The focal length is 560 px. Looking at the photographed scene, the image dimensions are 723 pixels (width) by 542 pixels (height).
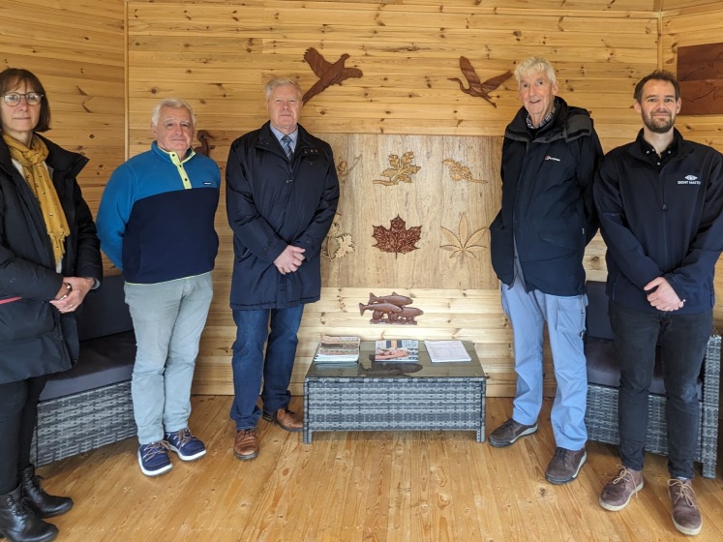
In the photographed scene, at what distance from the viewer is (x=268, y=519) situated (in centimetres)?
223

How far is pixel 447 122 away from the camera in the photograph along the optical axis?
3455mm

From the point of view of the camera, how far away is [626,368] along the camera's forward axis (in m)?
2.35

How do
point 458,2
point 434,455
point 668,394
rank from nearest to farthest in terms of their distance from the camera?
point 668,394 → point 434,455 → point 458,2

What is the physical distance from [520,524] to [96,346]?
7.12 ft

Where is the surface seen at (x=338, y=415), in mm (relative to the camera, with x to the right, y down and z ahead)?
(-122, 752, 2912)

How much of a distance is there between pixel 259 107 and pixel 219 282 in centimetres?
111

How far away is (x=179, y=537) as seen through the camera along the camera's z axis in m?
2.11

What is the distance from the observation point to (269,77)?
3418 mm

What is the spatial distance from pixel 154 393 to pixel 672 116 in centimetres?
253

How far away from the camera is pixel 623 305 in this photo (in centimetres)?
231

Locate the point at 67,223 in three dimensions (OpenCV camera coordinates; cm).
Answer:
(-116, -19, 218)

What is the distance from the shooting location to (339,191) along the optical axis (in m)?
3.11

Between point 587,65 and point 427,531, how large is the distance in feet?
9.20

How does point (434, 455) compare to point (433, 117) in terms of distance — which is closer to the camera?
point (434, 455)

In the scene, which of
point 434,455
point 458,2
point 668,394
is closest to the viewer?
point 668,394

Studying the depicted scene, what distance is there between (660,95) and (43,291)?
95.4 inches

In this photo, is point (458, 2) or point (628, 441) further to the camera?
point (458, 2)

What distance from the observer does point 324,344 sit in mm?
3257

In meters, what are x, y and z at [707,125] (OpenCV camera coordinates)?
(1.93, -0.82, 3.20)

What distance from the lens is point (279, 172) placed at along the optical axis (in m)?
2.77

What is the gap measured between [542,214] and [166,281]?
1727mm

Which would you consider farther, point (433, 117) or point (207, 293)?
point (433, 117)
